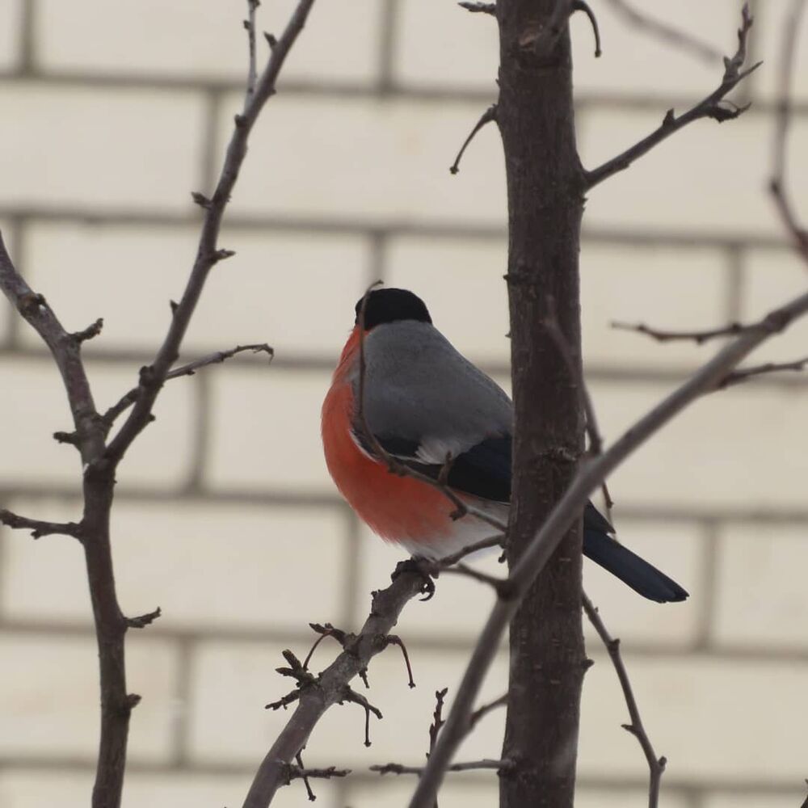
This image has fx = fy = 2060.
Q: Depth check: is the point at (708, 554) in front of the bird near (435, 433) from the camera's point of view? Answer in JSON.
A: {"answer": false}
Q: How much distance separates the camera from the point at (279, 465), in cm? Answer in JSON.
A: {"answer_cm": 83.1}
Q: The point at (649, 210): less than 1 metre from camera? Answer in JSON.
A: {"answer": true}
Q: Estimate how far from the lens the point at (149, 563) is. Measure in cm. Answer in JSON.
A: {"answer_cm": 83.5}
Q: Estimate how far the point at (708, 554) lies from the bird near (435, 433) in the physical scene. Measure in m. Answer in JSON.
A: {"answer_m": 0.177}
